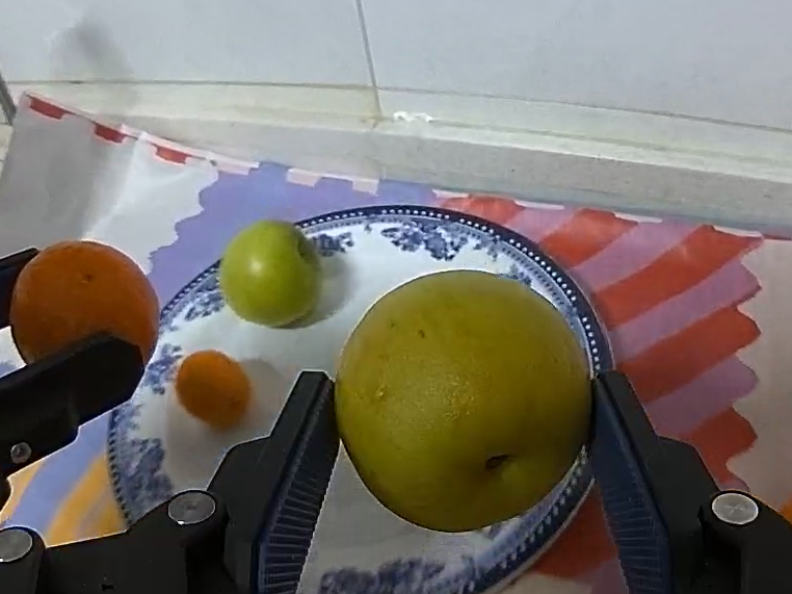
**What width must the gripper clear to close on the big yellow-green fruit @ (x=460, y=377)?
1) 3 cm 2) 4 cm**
2

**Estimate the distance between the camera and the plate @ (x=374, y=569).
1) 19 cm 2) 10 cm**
1

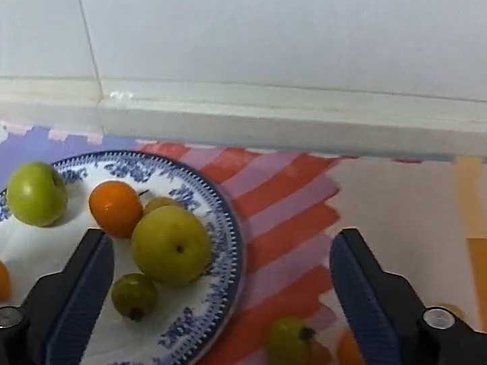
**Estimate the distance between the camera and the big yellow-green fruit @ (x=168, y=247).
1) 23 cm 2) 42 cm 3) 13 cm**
1

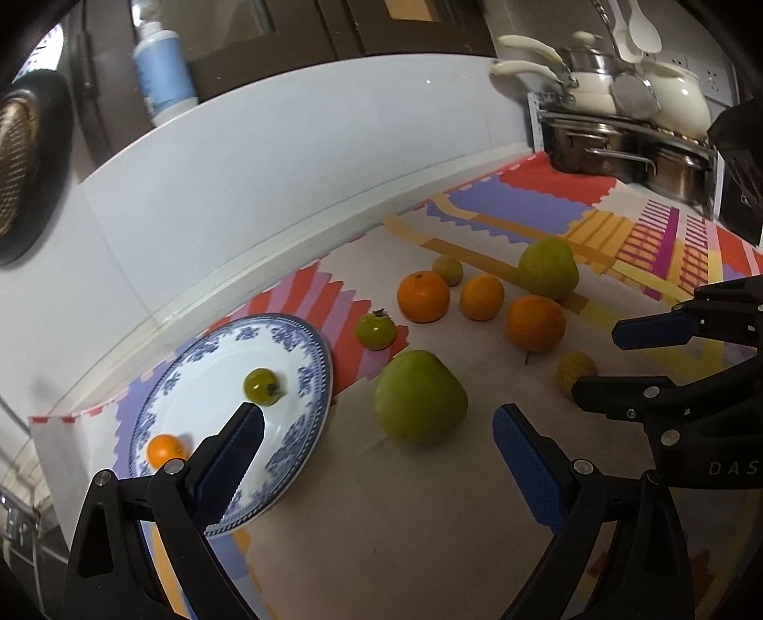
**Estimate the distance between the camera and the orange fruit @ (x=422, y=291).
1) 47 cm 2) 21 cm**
2

